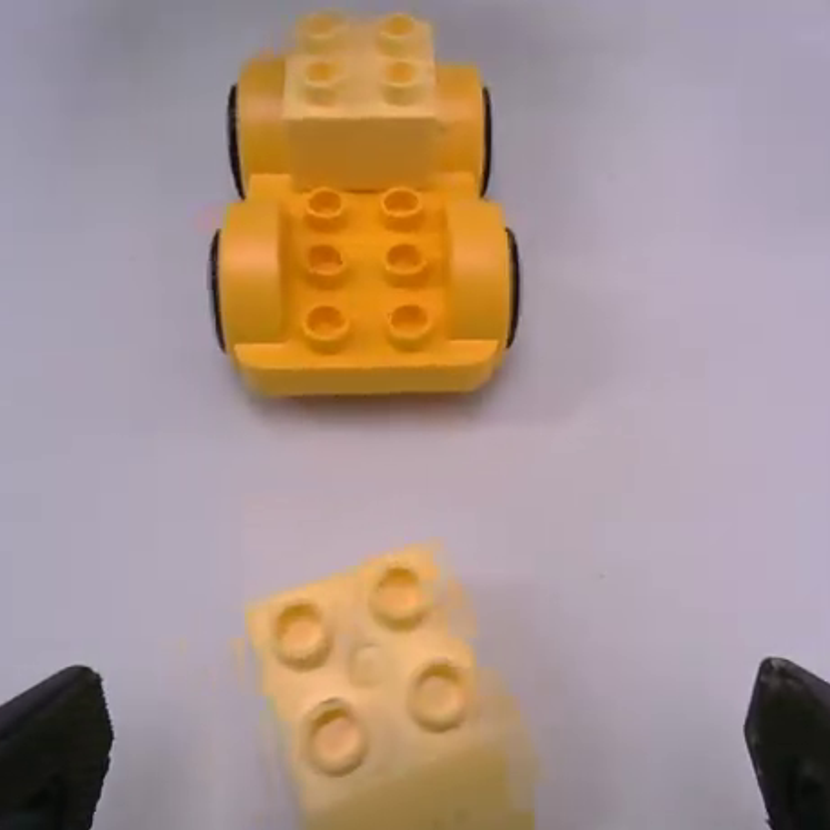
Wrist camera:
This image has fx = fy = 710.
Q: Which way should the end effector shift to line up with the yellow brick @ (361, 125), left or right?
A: Left.
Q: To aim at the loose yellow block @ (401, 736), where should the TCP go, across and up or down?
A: 0.3 centimeters to the left, 0.7 centimeters down.
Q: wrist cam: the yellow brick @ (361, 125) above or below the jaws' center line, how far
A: 6.8 centimeters up.
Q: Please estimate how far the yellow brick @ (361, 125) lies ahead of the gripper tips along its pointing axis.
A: Around 8.7 centimeters.
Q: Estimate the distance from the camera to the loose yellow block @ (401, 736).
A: Around 9.8 centimeters.
